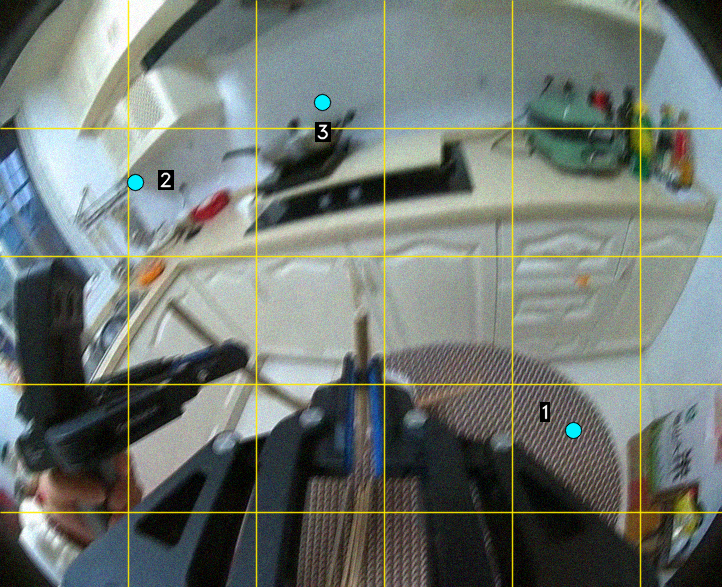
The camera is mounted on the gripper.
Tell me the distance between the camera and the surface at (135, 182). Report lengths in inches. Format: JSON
{"answer_in": 46}
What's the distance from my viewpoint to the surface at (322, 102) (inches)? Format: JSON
{"answer_in": 38}
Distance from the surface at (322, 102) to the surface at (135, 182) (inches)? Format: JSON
{"answer_in": 48}
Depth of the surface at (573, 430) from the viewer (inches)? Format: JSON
{"answer_in": 11}
